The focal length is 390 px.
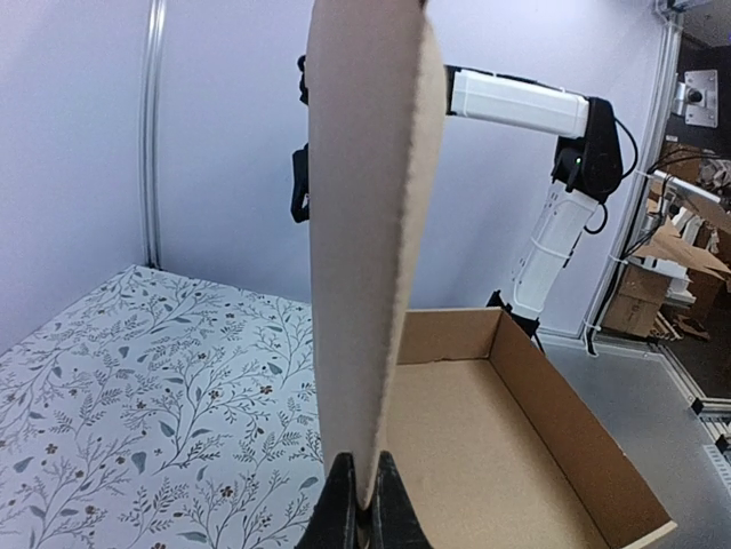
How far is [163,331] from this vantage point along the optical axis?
0.605 m

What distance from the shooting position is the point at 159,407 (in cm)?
45.3

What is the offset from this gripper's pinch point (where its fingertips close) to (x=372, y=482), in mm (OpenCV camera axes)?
(2, -9, -21)

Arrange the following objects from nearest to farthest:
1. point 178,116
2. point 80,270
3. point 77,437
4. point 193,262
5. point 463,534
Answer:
1. point 463,534
2. point 77,437
3. point 80,270
4. point 178,116
5. point 193,262

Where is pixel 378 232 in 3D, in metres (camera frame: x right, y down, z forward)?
(0.003, -0.005, 0.061)

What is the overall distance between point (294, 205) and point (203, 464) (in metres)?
0.314

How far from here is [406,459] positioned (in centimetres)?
26.0

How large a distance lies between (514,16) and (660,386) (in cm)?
78.5

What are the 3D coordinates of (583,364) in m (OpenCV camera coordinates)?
(0.442, 0.193, 0.680)

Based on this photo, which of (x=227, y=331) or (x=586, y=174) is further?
(x=227, y=331)

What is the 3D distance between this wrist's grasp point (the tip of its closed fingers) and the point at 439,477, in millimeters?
188

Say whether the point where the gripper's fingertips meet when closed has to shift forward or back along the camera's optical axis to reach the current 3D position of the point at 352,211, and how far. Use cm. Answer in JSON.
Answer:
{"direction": "back", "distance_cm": 1.7}

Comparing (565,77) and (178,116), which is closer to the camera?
(565,77)

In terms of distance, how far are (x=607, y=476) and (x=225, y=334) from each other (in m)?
0.587

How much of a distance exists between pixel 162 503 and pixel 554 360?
2.260 ft

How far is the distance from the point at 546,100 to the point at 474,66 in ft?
0.895

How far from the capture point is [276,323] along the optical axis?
0.692 meters

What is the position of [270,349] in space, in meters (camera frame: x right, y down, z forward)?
(-0.151, 0.133, 0.617)

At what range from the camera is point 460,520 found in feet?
0.691

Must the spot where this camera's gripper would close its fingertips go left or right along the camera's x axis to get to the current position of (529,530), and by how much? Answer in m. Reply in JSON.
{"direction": "right", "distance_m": 0.110}

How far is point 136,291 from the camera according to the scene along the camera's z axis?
70.4cm

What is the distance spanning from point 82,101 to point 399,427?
731mm

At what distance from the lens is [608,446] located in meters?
0.208

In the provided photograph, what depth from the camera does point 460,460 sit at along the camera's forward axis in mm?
260

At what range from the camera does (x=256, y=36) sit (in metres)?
0.647

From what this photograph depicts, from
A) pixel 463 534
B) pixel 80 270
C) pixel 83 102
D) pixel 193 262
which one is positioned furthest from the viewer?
pixel 193 262
